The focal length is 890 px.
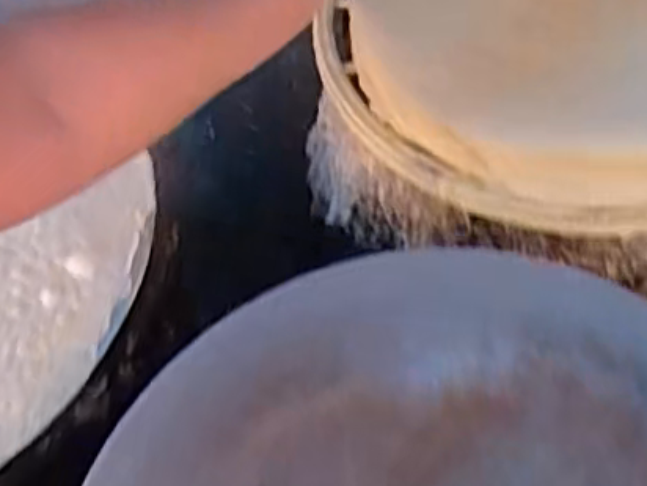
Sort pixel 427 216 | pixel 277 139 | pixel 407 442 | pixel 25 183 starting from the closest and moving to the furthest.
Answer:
pixel 25 183 < pixel 407 442 < pixel 427 216 < pixel 277 139

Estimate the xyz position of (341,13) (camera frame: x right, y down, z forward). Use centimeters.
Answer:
(1.4, -18.1, 69.0)

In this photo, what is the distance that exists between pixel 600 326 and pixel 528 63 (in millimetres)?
239

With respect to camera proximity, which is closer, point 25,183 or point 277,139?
point 25,183

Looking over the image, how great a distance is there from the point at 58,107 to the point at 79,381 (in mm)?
182

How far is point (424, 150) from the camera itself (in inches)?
23.11

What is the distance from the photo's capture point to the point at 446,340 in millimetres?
496

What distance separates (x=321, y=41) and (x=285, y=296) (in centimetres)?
21.9

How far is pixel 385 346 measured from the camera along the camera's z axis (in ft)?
1.632

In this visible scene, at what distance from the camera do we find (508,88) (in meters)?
0.644

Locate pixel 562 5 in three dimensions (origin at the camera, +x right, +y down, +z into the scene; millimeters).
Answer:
(179, -177, 645)

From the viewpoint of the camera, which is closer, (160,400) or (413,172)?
(160,400)

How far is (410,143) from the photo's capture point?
0.596 metres

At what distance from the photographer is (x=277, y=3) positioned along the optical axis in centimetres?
53.5

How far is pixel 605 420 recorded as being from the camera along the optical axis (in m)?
0.455

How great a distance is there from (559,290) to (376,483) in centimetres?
15.1

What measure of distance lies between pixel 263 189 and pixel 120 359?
0.692m

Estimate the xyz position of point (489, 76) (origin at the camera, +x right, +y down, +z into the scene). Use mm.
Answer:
(124, -124, 652)

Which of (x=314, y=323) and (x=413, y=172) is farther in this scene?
(x=413, y=172)

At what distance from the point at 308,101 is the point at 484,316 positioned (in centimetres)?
73.8

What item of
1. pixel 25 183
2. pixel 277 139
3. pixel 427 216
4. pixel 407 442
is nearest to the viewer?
pixel 25 183

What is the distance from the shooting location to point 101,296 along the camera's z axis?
0.547m

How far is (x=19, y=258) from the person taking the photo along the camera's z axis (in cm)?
56.5
